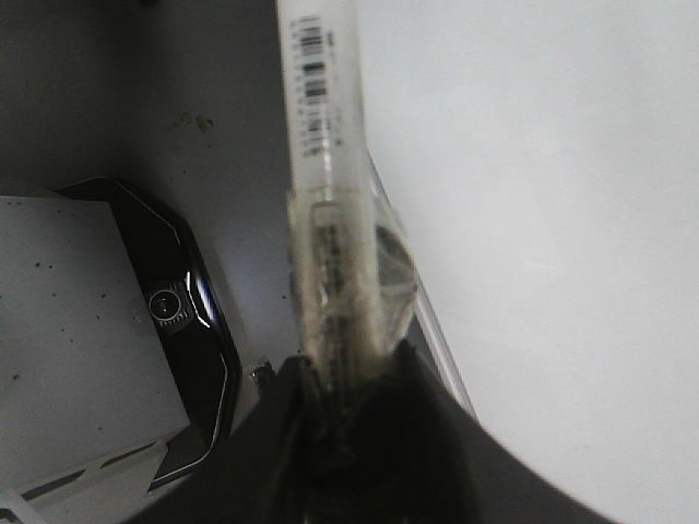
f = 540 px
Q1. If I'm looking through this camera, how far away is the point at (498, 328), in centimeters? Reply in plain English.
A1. From the lens, the point at (498, 328) is about 36.9cm away.

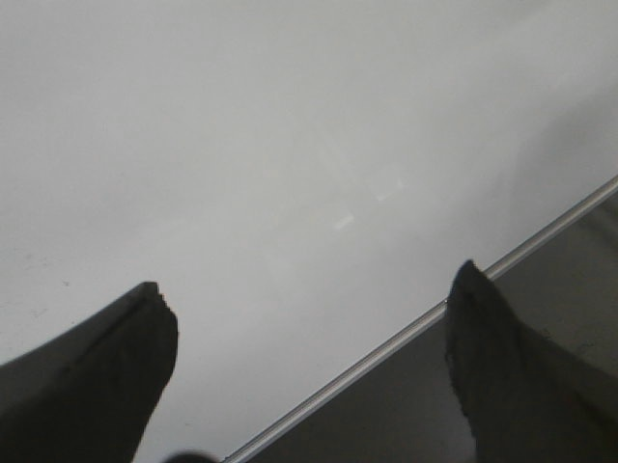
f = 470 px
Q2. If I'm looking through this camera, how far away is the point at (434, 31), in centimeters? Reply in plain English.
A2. From the lens, the point at (434, 31) is about 34.0cm away.

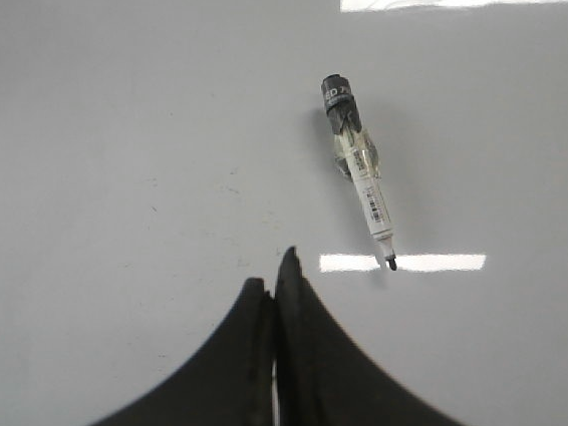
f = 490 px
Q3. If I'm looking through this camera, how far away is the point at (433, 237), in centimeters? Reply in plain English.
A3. From the lens, the point at (433, 237) is about 33.8cm away.

